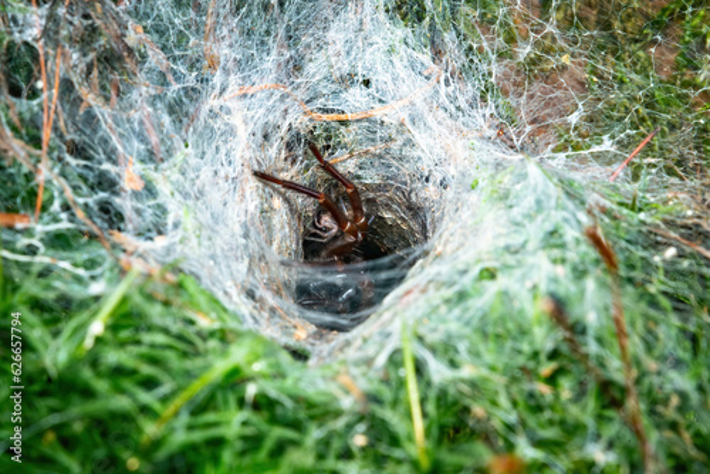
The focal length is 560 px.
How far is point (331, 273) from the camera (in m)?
0.15
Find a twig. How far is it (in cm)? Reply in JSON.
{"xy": [335, 117], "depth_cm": 13.8}
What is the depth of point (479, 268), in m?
0.09
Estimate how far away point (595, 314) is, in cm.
8.4
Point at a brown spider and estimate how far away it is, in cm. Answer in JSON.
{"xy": [335, 217], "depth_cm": 14.5}
